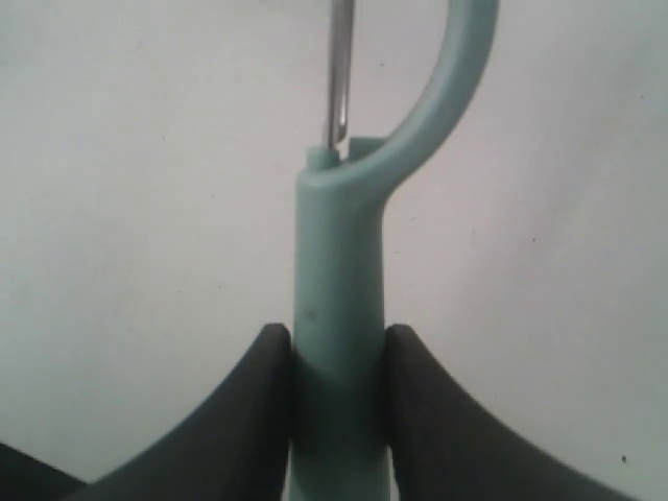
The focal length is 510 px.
**How much farther away does pixel (513, 310) sit than pixel (435, 367) (cm)? Tell me briefly.**
13.5 cm, approximately.

**Between pixel (257, 443) and pixel (423, 255), what's closest to the camera? Answer in a sentence.**
Pixel (257, 443) is closer to the camera.

**distance from camera to pixel (445, 151) (cm)? Tell me briefly.**
Maybe 22.3 cm.

**What's the 3D distance pixel (257, 443) to pixel (513, 310) (cm)? Answer in a sentence.**
I'd say 17.6 cm.

